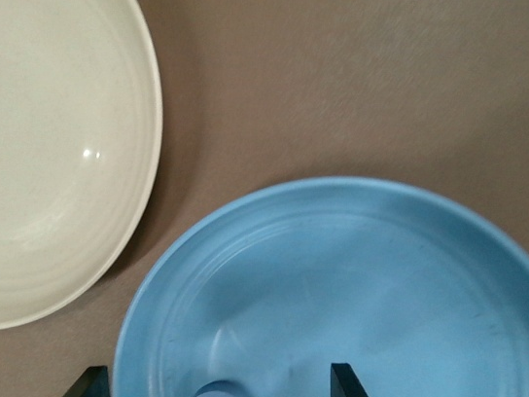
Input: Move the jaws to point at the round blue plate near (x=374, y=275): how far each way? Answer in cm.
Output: right by 7.1, then up by 3.9
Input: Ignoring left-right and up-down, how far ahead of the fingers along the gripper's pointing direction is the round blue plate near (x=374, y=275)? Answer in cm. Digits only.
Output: 1.4
